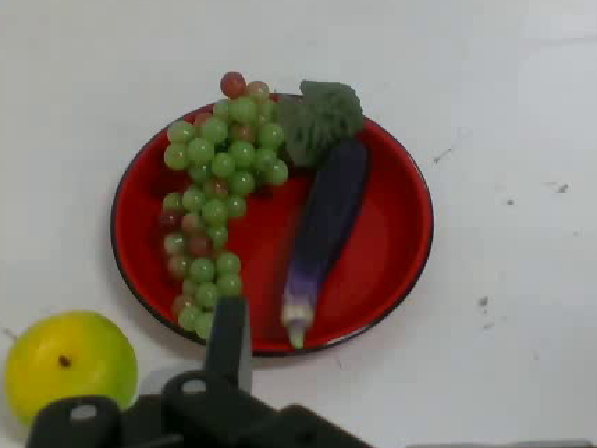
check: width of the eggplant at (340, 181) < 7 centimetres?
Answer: yes
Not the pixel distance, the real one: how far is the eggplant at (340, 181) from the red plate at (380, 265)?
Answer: Estimated: 7.1 centimetres.
